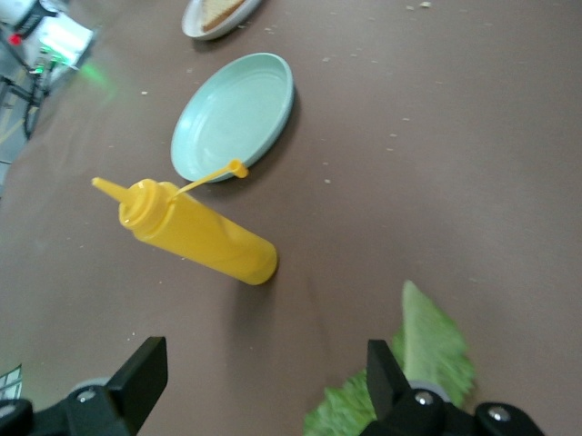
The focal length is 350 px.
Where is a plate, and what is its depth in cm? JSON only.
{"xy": [235, 117], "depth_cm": 48.2}
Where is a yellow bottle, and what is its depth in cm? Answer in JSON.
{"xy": [162, 215], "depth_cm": 24.5}
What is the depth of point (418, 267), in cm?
27.6
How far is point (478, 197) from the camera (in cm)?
27.2
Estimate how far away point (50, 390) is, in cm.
46.4
